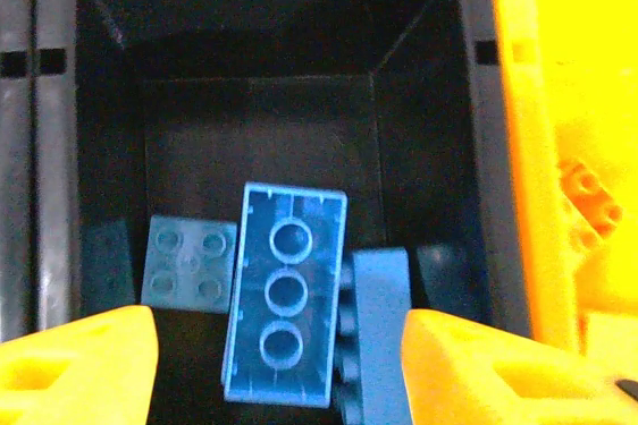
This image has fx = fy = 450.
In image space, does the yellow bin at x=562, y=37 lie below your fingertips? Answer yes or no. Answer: No.
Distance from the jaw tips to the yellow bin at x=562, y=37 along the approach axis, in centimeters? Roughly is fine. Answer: Roughly 11 cm ahead of the tips.
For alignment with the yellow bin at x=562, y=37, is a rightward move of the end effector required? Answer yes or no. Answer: Yes.
